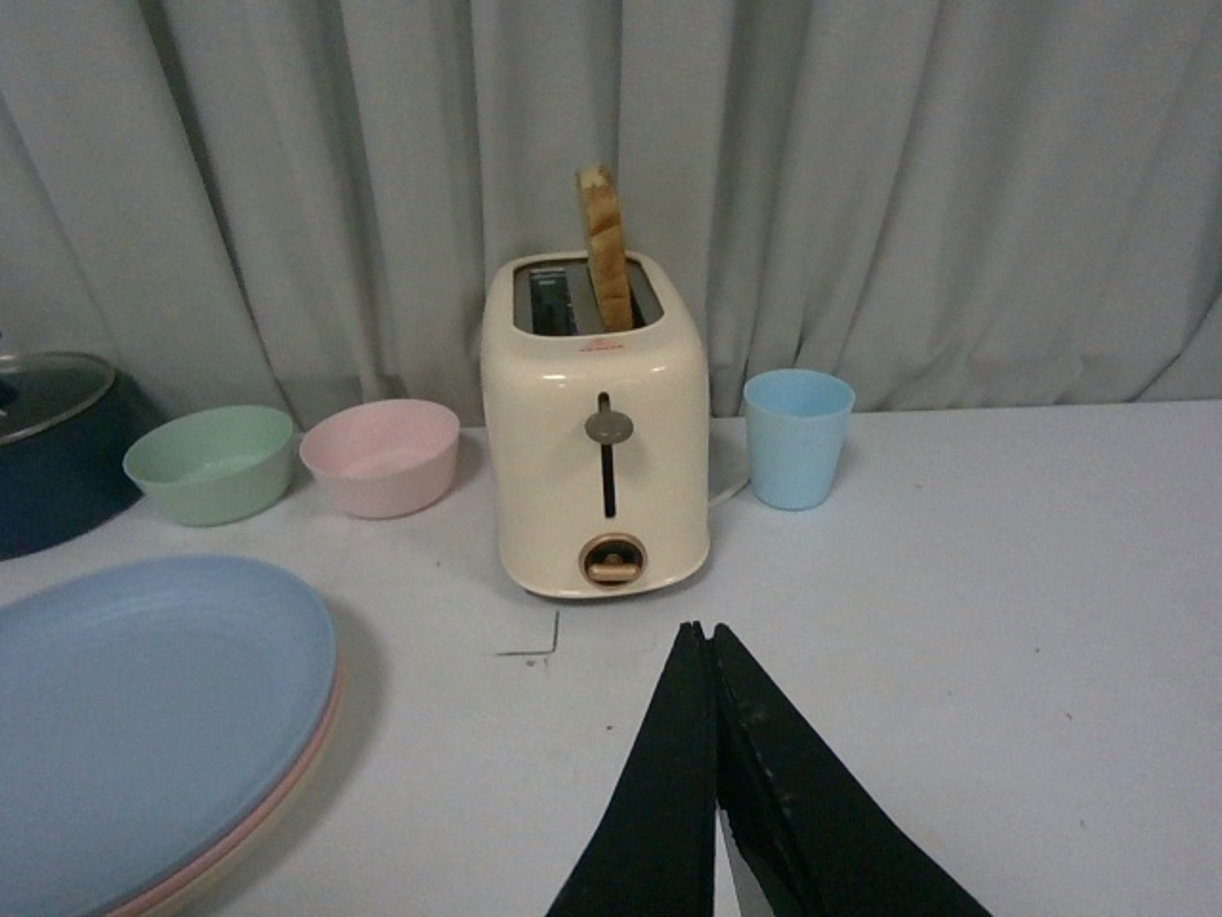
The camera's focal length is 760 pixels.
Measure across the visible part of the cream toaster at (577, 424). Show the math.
Actual span ≈ 12.2 cm
Edge pixels: (488, 426), (707, 423)
Apparent span = √((707 - 488)² + (426 - 423)²) = 219 px
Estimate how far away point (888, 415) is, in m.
0.68
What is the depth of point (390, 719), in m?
0.40
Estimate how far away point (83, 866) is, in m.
0.33
